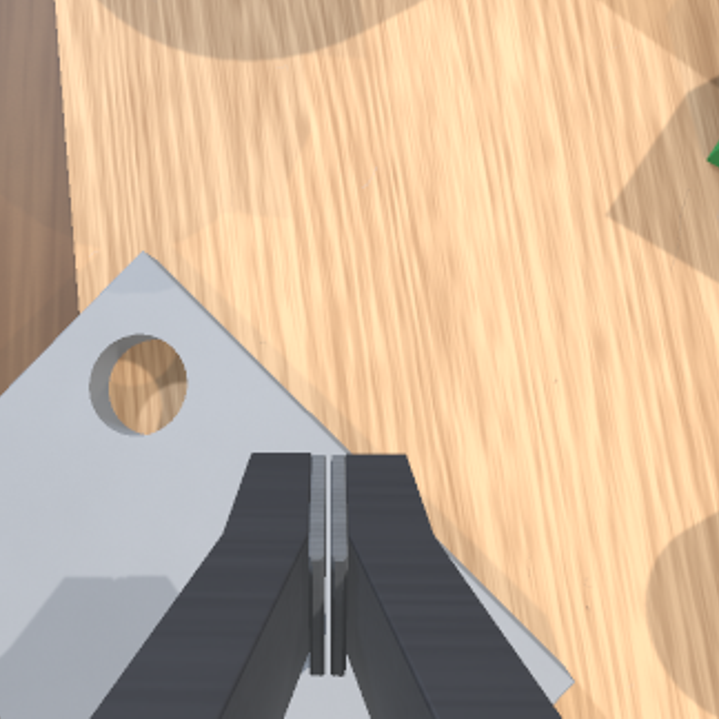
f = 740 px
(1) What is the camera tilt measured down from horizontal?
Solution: 84°
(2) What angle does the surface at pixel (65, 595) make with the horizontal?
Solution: 0°
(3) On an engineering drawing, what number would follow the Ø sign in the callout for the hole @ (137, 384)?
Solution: 1.0 in
